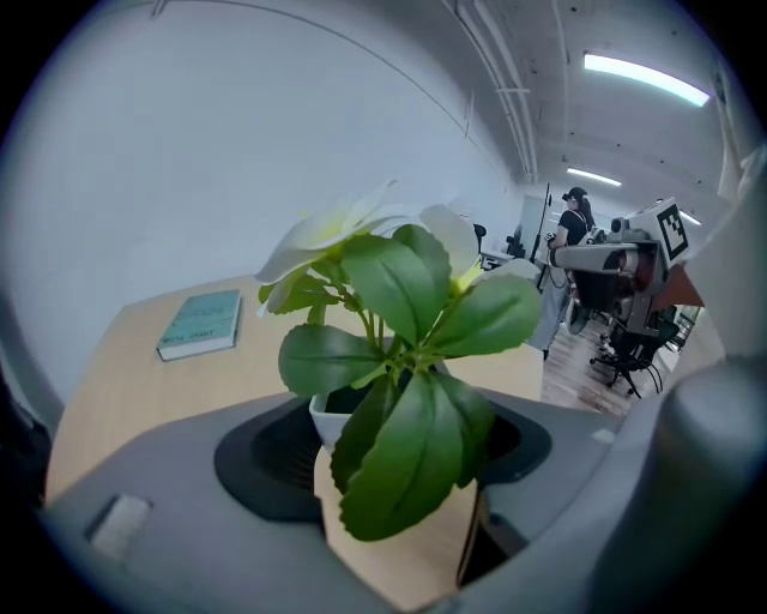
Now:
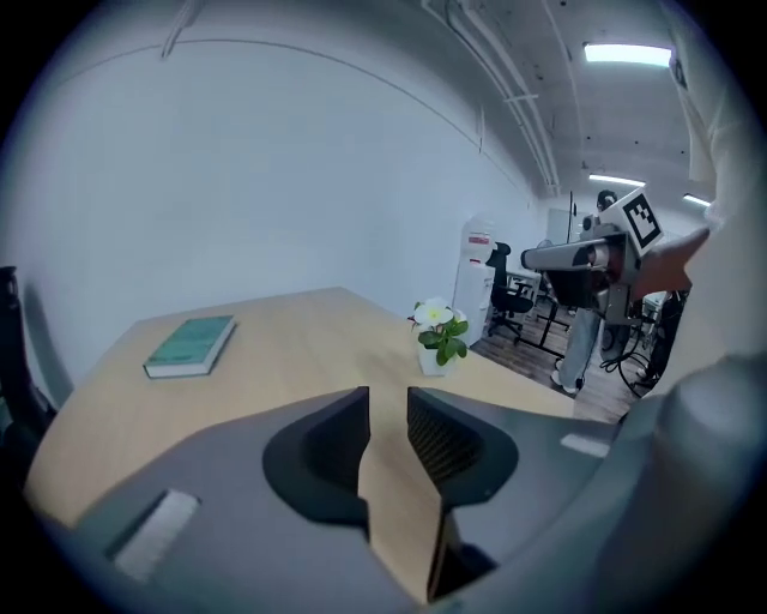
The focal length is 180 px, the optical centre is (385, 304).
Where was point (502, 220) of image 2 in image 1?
[480, 203]
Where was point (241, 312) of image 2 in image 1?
[244, 286]
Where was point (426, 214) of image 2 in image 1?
[412, 193]
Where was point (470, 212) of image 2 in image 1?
[452, 194]
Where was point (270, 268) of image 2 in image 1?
[263, 242]
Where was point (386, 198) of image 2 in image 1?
[377, 176]
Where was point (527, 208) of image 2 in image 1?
[505, 193]
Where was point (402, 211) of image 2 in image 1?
[390, 190]
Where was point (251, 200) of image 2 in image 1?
[245, 172]
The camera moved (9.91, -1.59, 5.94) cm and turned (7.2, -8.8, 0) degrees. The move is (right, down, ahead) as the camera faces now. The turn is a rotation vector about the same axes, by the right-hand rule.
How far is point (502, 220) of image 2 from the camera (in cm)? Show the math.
Match in image 1: (480, 203)
Lens distortion: too large to triangulate
Depth ~ 206.9 cm
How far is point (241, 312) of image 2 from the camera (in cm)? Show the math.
Match in image 1: (244, 286)
Lens distortion: too large to triangulate
Depth ~ 55.5 cm
